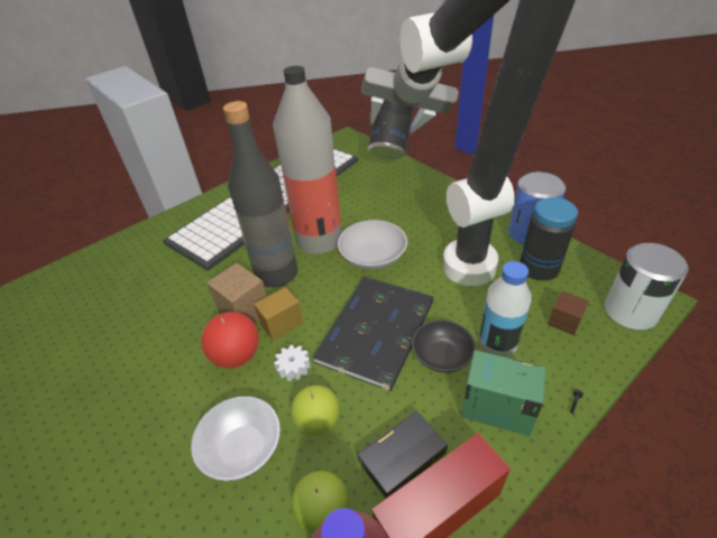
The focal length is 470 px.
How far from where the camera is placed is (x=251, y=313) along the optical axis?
2.352 feet

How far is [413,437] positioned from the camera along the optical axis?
56.0 cm

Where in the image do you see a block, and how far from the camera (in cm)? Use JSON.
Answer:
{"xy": [278, 313], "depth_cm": 68.1}

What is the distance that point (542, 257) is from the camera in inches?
28.52

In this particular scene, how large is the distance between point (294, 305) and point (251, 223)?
137mm

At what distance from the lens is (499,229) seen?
865mm

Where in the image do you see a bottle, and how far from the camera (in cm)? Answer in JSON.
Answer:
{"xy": [505, 311], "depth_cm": 59.6}

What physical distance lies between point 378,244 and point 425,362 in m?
0.267

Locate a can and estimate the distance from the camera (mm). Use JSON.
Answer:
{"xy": [391, 130], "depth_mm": 881}

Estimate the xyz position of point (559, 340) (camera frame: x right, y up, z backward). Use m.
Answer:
(0.291, -0.103, -0.679)

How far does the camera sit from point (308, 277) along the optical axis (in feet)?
2.631

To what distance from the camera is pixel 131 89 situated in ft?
4.876

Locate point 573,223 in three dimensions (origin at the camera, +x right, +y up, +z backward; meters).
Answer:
(0.319, 0.067, -0.695)

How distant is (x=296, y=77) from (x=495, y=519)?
0.608 metres

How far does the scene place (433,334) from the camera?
687mm

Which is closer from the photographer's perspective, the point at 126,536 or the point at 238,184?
the point at 126,536

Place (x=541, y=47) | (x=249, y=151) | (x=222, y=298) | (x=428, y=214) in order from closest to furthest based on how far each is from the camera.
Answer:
1. (x=541, y=47)
2. (x=249, y=151)
3. (x=222, y=298)
4. (x=428, y=214)

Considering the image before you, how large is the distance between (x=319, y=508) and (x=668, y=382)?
1481mm

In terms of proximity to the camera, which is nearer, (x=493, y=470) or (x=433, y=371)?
(x=493, y=470)

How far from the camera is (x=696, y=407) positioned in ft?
4.774
